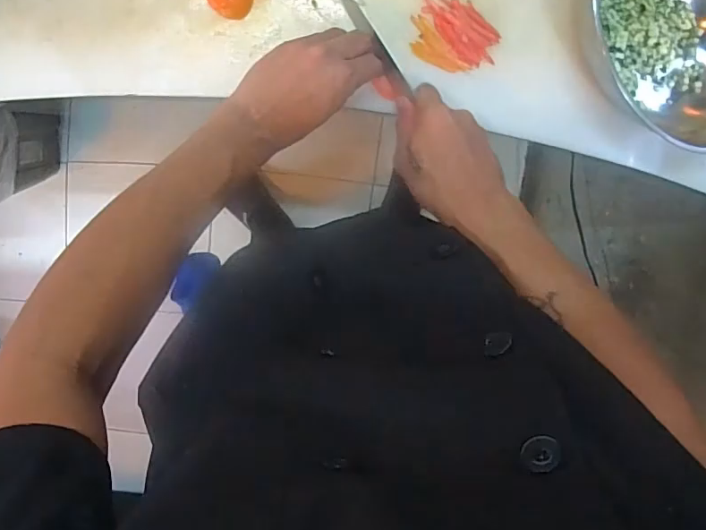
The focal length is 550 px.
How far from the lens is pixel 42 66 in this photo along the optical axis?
489mm

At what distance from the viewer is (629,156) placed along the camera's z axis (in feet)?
1.925

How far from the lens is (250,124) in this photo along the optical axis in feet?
1.405

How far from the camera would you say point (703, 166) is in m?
0.592

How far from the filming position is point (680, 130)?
22.93 inches

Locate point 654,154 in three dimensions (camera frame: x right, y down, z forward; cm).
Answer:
(36.3, -14.7, 58.9)

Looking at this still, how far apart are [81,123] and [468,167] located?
1188 mm

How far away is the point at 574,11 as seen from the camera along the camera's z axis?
1.749 feet

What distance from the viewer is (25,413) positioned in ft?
0.839

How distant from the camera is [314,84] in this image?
43.2 cm

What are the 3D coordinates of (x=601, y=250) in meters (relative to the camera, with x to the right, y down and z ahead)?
(0.498, -0.044, 1.033)

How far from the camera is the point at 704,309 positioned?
0.728 metres

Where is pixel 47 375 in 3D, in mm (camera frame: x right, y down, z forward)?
(-171, 57, 270)
